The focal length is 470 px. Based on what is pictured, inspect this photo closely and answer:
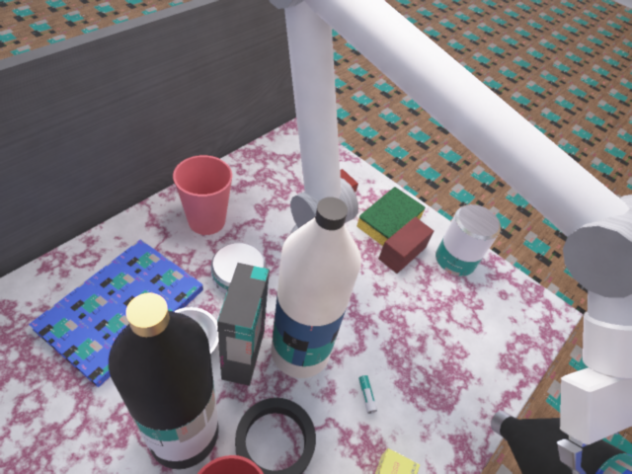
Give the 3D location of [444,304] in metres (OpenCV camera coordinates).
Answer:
(0.212, 0.111, 0.781)

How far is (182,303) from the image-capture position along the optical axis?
2.314 ft

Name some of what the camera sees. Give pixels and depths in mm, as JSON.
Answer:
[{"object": "can", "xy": [467, 240], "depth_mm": 749}, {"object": "book", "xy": [105, 306], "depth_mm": 686}, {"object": "cup", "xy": [203, 182], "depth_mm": 804}, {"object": "bottle", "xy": [166, 381], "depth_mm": 397}]

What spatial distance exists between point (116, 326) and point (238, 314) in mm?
238

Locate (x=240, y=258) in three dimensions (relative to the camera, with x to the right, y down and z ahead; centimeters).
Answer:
(-11.9, 3.3, 74.6)

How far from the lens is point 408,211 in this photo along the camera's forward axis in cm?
86.0

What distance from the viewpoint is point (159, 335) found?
0.376 meters

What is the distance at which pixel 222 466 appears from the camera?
1.687 ft

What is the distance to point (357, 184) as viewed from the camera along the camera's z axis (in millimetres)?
903

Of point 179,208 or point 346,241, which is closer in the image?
point 346,241

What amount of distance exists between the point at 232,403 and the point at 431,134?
7.073ft

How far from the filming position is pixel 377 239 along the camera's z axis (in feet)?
2.755

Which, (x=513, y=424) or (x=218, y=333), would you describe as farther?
(x=513, y=424)

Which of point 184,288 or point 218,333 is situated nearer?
point 218,333

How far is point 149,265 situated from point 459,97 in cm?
51.7

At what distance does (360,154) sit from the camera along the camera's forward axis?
234.9 centimetres

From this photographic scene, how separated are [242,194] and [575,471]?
64.9 cm

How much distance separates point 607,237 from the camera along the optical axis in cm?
41.3
